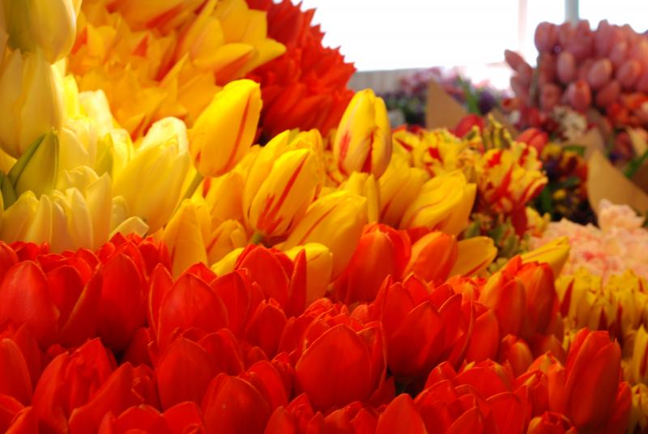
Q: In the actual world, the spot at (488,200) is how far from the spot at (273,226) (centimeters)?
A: 41.3
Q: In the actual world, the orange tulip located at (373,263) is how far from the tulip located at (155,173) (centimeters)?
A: 14.0
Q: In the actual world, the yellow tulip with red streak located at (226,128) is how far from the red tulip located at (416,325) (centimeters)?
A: 22.4
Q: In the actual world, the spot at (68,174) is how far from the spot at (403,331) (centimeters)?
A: 21.5
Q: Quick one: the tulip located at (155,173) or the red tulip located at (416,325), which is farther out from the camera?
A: tulip
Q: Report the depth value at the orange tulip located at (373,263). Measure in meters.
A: 0.895
